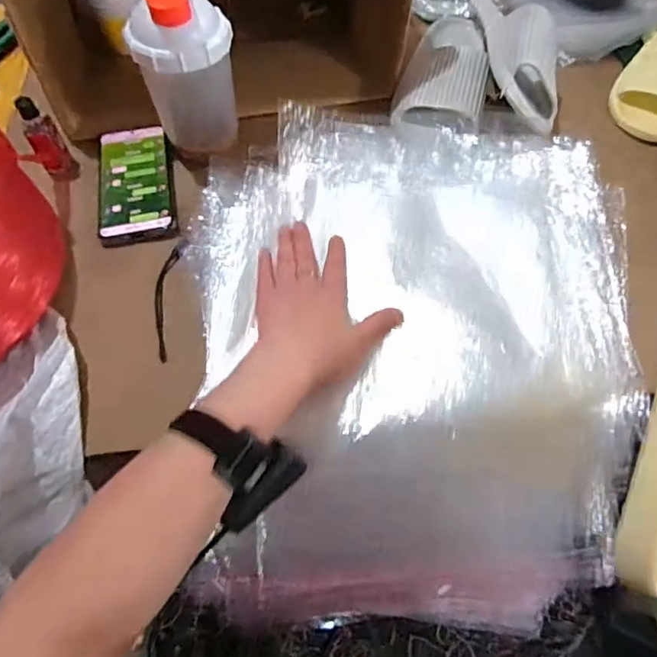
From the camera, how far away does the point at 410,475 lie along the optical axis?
47.1 centimetres

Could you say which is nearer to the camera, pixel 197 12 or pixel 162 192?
pixel 197 12

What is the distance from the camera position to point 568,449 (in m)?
0.472

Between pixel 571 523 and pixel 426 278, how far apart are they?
255 millimetres

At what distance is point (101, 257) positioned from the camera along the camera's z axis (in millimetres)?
570

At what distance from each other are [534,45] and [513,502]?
51.4 centimetres

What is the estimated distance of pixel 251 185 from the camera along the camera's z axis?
547mm

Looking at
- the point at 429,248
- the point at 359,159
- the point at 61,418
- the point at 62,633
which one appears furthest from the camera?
the point at 359,159

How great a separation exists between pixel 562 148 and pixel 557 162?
2.4 cm

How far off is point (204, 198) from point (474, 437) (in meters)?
0.370

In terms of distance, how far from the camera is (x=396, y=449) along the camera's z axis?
466 mm

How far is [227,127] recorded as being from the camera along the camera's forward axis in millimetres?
598

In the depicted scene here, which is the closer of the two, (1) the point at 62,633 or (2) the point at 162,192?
(1) the point at 62,633

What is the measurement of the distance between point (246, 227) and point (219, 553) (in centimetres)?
28.8

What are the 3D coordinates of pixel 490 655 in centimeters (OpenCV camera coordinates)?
(13.7, 27.1, 46.3)

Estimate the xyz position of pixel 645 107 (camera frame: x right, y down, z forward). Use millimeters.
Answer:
(431, -299, 669)

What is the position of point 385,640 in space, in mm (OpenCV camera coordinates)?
(50, 255, 466)

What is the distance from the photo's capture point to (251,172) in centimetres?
54.7

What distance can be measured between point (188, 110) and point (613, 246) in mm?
474

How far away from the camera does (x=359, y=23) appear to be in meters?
0.615

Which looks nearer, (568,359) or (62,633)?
(62,633)

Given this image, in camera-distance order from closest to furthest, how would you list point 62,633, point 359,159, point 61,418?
point 62,633 < point 61,418 < point 359,159

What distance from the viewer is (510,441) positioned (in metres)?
0.475
